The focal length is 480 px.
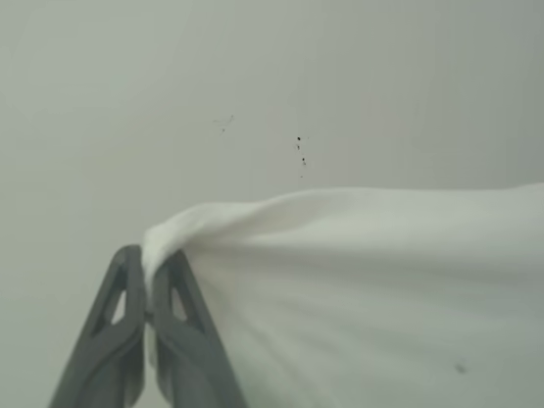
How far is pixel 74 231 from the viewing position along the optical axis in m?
0.54

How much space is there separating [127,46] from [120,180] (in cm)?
15.9

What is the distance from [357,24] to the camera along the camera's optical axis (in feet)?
1.96

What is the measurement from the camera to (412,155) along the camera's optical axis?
1.994ft

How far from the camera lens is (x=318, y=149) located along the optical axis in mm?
589

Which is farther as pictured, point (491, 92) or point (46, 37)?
point (491, 92)

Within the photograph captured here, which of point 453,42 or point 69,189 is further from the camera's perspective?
point 453,42

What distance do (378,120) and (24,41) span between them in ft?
1.41

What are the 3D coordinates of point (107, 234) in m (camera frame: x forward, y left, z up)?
(0.544, 0.193, -0.036)

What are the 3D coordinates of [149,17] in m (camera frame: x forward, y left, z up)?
(0.556, 0.143, 0.220)

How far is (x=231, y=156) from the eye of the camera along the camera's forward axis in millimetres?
571

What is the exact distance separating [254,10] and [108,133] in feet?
0.73

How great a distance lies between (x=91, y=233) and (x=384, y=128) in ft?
1.20

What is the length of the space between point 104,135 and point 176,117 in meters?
0.09

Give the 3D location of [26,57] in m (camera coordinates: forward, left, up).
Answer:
(0.529, 0.287, 0.176)

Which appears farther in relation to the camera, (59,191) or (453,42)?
(453,42)

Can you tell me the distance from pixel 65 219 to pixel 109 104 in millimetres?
146

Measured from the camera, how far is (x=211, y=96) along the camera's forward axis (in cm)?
56.7

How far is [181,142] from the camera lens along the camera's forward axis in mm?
561

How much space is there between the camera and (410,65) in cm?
60.9

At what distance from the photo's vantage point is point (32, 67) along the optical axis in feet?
1.74
